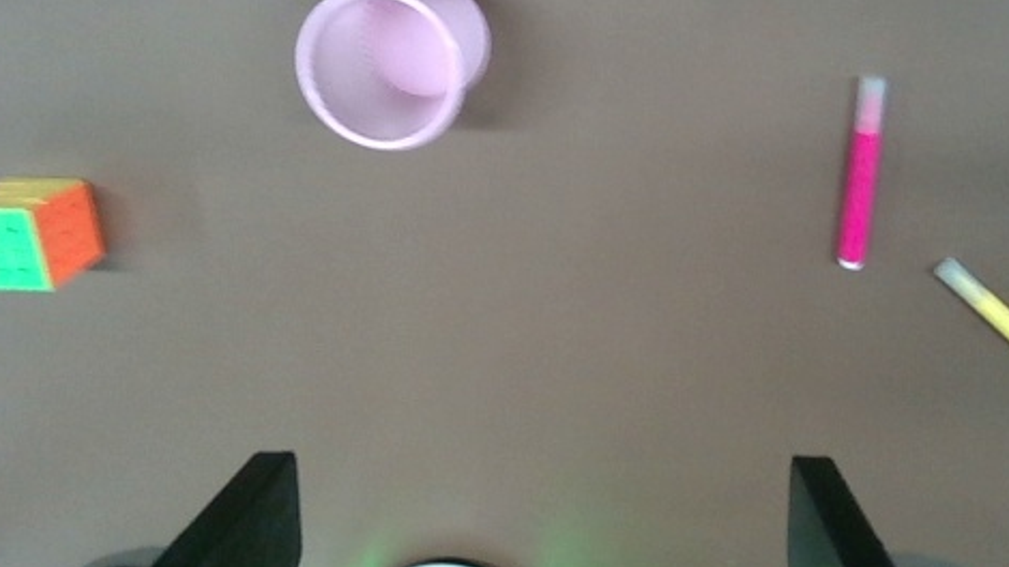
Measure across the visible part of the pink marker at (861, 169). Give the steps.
Real size ≈ 13.0 cm
Endpoints: (850, 269), (873, 77)
Apparent size = √((873 − 850)² + (269 − 77)²) = 193 px
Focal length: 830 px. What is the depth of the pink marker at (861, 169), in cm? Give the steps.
Distance from the camera = focal length × real size ÷ apparent size = 830 × 13.0 ÷ 193 = 55.9 cm
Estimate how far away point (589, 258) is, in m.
0.592
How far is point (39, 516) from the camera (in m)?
0.711
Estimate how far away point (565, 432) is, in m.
0.646
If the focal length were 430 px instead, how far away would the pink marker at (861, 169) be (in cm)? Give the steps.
Distance from the camera = focal length × real size ÷ apparent size = 430 × 13.0 ÷ 193 = 29.0 cm
